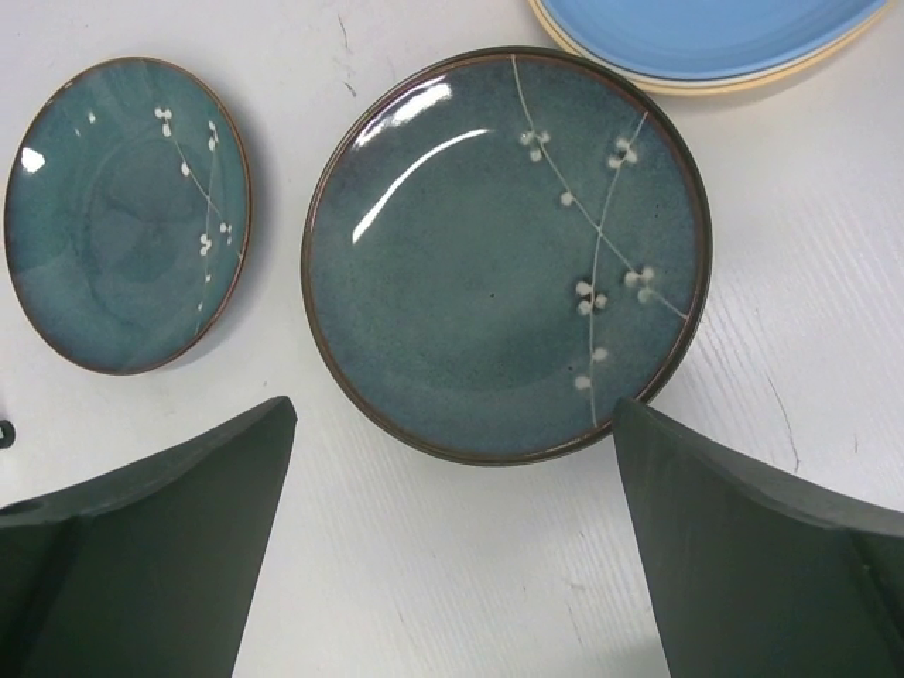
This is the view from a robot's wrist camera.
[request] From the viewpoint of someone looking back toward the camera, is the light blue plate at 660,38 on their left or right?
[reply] left
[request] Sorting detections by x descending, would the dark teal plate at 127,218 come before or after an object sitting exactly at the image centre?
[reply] after
